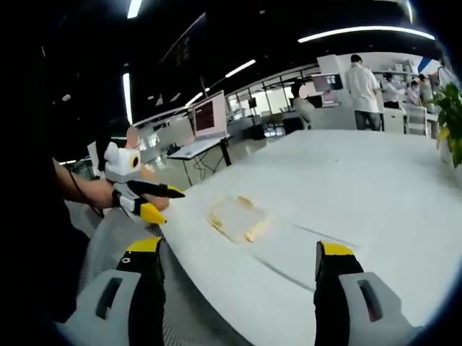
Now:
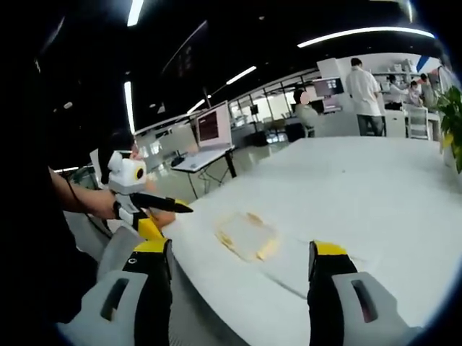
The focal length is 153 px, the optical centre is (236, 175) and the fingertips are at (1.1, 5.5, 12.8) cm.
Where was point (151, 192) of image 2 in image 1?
[146, 180]
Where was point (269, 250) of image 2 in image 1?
[258, 231]
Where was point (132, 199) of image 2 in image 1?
[129, 186]
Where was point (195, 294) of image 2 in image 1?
[188, 282]
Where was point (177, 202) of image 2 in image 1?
[169, 188]
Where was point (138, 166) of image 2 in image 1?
[133, 154]
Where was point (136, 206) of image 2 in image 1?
[135, 193]
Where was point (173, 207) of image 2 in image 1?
[166, 193]
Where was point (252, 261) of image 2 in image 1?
[240, 242]
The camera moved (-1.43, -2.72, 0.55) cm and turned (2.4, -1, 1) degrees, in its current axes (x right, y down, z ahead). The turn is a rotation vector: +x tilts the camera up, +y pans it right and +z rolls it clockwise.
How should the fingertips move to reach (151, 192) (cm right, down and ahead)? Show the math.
Match in image 1: (146, 180)
Lens distortion: too large to triangulate
Depth by eye ≈ 30.4 cm
Right of the camera ≈ -19.0 cm
Down from the camera ≈ 3.9 cm
Offset = (right, down, depth) − fingertips = (-19.0, 3.9, 30.4) − (1.1, 5.5, 12.8) = (-20.1, -1.6, 17.6) cm
Between the fingers? no
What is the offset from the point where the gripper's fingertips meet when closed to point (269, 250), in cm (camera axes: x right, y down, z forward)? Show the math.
Match in image 1: (258, 231)
Lens distortion: too large to triangulate
Depth by eye ≈ 29.8 cm
Right of the camera ≈ 7.2 cm
Down from the camera ≈ 16.2 cm
Offset = (right, down, depth) − fingertips = (7.2, 16.2, 29.8) − (1.1, 5.5, 12.8) = (6.1, 10.7, 17.0) cm
Between the fingers? no
